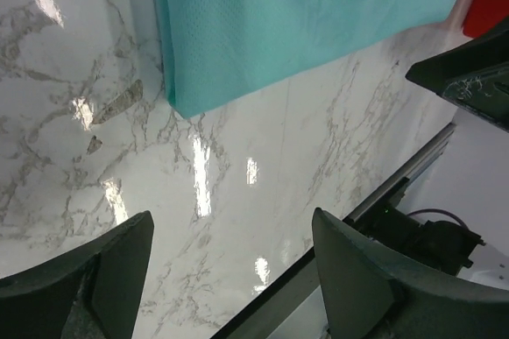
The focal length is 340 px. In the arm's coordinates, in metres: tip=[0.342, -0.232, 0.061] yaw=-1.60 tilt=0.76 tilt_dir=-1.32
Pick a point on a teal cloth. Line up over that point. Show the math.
Teal cloth: pixel (243, 26)
Going straight down, the gripper lands at: (161, 162)
Gap right in the picture ≈ 0.034 m
Gap up in the picture ≈ 0.067 m
Picture right, in the arm's axes = (cos(yaw), sin(yaw)) = (cos(-1.60), sin(-1.60)) = (-0.029, -1.000)
Picture up, in the arm's axes = (-sin(yaw), cos(yaw)) = (1.000, -0.029)
Move = gap right · picture right + gap up · picture up = 0.034 · (-0.029, -1.000) + 0.067 · (1.000, -0.029) = (0.066, -0.036) m
Goal = tip + move = (0.342, -0.232) + (0.066, -0.036) = (0.408, -0.268) m
Distance to move = √(0.066² + (-0.036)²) = 0.075 m
Lined up before moving (within 0.02 m)? 0.075 ≥ 0.02, so no
